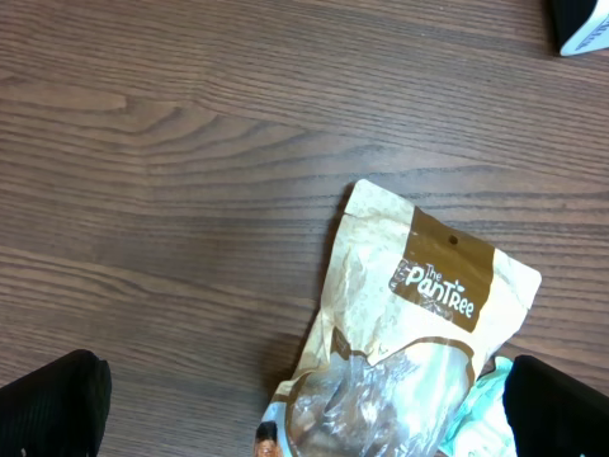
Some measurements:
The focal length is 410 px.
I want to know how far the surface at <142, 238> is from the camera. In m, please. Leave out the unit.
0.295
How far from the camera would you say the surface at <496, 178> is? In m, please. Leave out the unit.
0.297
From this vantage point, how far off is the surface at <0, 75>? In m, please. Leave out the unit.
0.293
Has the surface at <312, 69> got more than 0.12 m of space between it and the camera? Yes or no?
Yes.
What's the distance to the surface at <72, 210> from the camera position? In m, please. Leave out the unit.
0.294
What depth would a depth sensor at the camera report for the surface at <157, 147>? In m, please. Leave out the unit.
0.294
What's the 3D distance the surface at <157, 147> to the surface at <496, 178>? In m, please. Leave out the unit.
0.245
